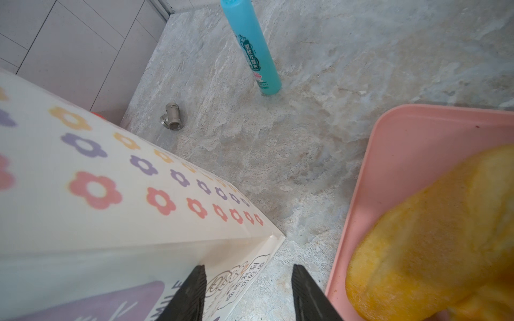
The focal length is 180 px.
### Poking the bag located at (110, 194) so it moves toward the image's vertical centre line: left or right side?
Left

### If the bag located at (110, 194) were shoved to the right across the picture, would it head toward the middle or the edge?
The middle

